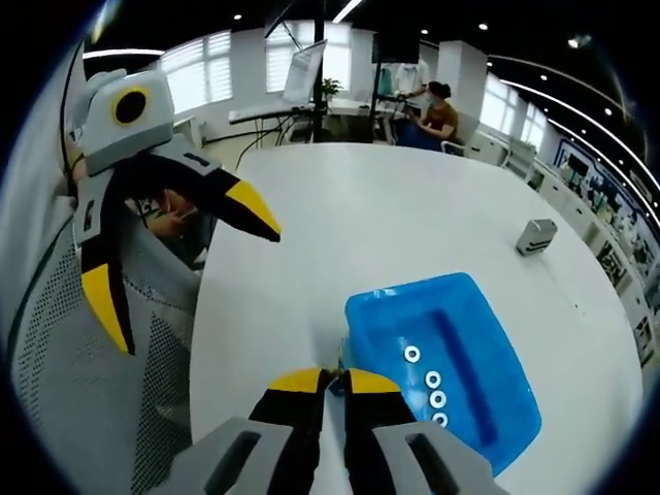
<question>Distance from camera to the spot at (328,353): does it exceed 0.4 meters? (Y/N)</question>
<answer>N.</answer>
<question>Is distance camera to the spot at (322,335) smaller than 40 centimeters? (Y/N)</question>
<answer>Y.</answer>
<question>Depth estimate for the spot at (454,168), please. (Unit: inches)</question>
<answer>21.5 inches.</answer>
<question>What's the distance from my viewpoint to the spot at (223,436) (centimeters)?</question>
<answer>4.4 centimeters.</answer>
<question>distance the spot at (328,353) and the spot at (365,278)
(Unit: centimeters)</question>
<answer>9.2 centimeters.</answer>
